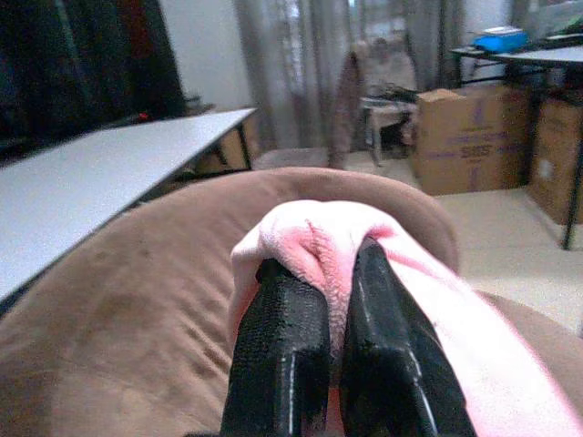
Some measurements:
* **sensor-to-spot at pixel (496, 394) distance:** 3.4 in
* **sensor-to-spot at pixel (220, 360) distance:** 18.5 in
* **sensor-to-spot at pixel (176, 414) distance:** 15.1 in
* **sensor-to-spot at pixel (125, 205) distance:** 26.0 in
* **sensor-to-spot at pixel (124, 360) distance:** 15.2 in
